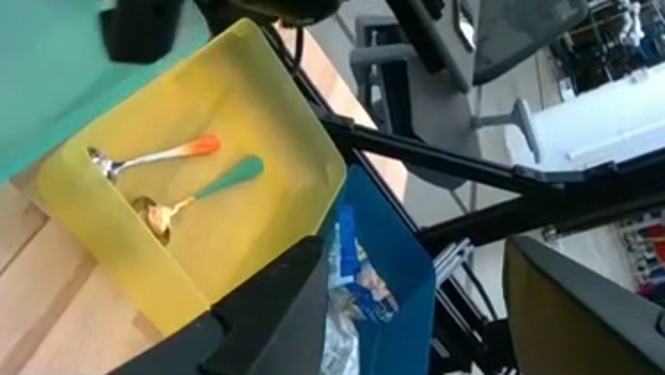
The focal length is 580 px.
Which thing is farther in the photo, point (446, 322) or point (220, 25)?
point (446, 322)

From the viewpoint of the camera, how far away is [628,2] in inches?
173.42

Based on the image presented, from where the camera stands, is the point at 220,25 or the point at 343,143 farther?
the point at 343,143

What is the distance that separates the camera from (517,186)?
0.64 metres

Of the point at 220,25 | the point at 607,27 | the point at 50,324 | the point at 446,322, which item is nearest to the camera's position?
the point at 50,324

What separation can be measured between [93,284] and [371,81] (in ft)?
4.69

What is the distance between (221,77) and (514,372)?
603mm

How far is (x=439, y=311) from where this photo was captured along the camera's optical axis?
2.629 feet

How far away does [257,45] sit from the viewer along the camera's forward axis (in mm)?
558

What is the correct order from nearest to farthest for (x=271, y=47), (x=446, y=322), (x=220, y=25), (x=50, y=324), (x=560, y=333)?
1. (x=560, y=333)
2. (x=50, y=324)
3. (x=220, y=25)
4. (x=271, y=47)
5. (x=446, y=322)

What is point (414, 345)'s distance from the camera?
0.61 metres

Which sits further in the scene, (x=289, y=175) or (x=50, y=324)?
(x=289, y=175)

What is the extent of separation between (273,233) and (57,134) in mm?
225

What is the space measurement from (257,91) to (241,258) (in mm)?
177

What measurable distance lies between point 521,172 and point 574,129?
3.97 metres

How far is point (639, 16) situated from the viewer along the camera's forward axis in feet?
14.26

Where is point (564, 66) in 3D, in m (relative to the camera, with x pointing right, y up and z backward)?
(1.943, 1.008, -4.676)

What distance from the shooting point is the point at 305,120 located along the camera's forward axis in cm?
60.9

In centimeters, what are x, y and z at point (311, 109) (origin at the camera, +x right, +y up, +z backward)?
(-2.1, 8.0, -59.5)

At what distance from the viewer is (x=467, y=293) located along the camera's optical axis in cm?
86.0

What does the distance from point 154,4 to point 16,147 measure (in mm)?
208

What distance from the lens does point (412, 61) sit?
174.6 centimetres

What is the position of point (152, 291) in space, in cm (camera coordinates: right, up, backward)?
(-12.4, -7.2, -41.2)
